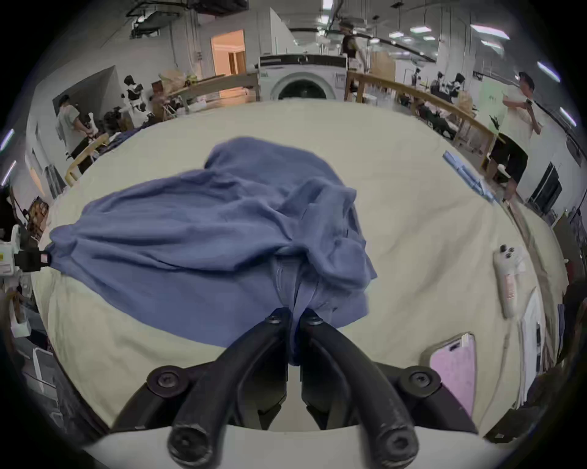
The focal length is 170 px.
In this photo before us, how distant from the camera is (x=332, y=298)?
0.13m

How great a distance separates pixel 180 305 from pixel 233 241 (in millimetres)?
82

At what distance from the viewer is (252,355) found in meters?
0.06

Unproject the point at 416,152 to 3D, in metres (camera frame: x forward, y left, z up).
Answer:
(0.339, -0.313, 0.210)

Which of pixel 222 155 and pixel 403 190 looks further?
pixel 403 190

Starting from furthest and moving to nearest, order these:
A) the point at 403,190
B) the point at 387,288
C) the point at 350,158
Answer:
the point at 350,158, the point at 403,190, the point at 387,288

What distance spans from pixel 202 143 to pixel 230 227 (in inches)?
13.71

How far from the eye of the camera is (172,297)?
13.5 centimetres

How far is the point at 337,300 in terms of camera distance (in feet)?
0.43

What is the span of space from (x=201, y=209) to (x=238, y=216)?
0.181ft

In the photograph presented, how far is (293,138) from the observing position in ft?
1.13

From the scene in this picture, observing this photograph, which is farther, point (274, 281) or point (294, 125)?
point (294, 125)

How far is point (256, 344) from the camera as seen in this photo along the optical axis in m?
0.07

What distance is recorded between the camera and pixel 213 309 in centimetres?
13.3

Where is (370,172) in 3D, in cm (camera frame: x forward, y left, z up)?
(26.4, -13.0, 10.5)

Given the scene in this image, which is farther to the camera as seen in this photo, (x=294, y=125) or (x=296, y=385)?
(x=294, y=125)

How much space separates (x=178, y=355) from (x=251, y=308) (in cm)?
8.9

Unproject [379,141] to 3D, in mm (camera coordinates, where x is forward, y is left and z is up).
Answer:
(352, -210, 227)

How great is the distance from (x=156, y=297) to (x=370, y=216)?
26.0 cm

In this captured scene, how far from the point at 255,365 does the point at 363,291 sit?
12.0cm

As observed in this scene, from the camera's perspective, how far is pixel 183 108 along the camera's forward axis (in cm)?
248.3

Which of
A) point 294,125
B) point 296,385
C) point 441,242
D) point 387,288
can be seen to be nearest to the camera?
point 296,385

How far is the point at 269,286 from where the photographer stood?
139 millimetres
